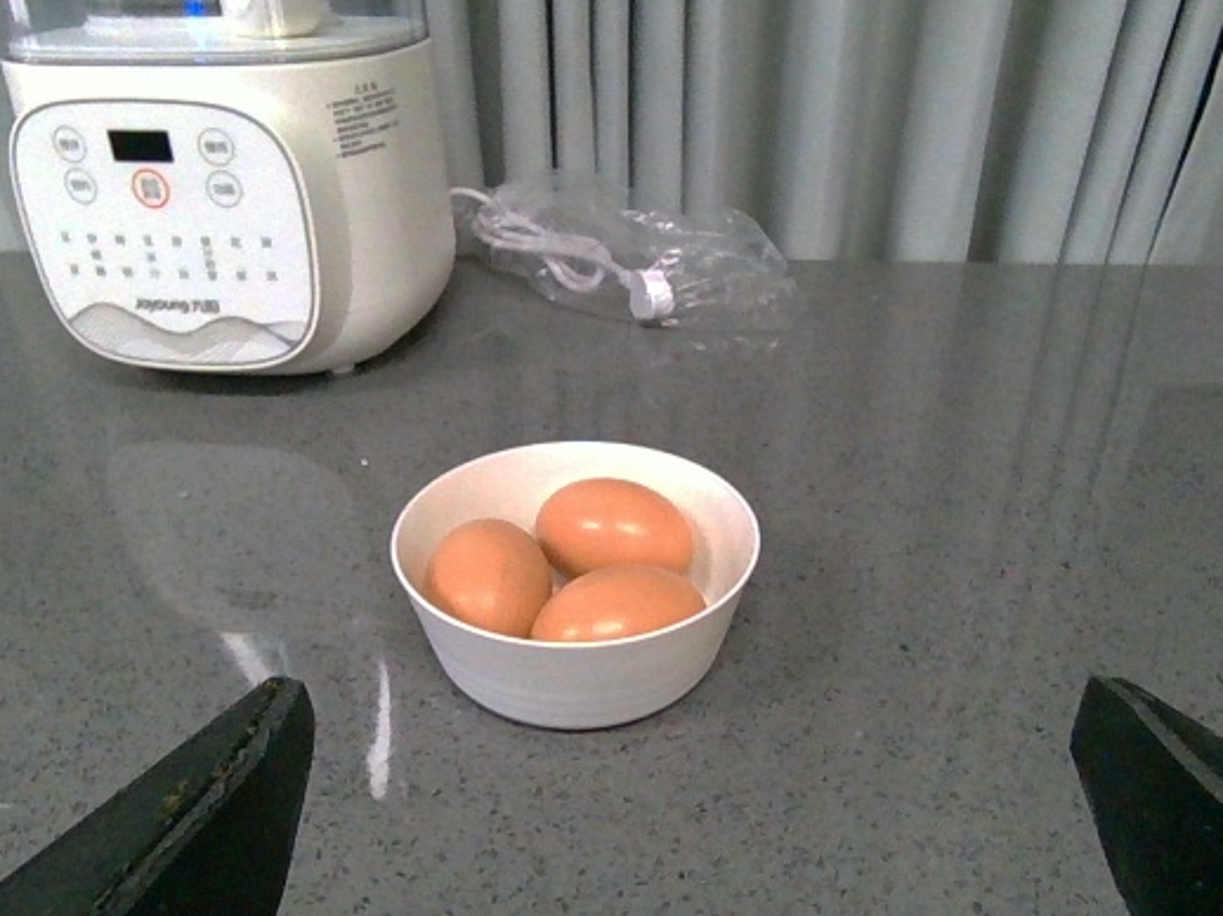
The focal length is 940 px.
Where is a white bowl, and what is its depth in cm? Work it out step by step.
Pixel: (622, 681)
Endpoints: (404, 585), (742, 585)
Span in pixels = 742 - 404 = 338 px
Real span ≈ 10.8 cm
Depth = focal length * real span / span in pixels = 940 * 10.8 / 338 = 30.0 cm
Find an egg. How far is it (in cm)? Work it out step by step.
Pixel: (622, 600)
Endpoints: (536, 618), (693, 586)
Span in pixels = sqrt((693 - 536)^2 + (618 - 586)^2) = 160 px
Real span ≈ 5.0 cm
Depth = focal length * real span / span in pixels = 940 * 5.0 / 160 = 29.4 cm
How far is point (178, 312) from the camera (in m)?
0.471
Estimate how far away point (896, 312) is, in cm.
61.6
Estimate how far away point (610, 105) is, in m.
0.666
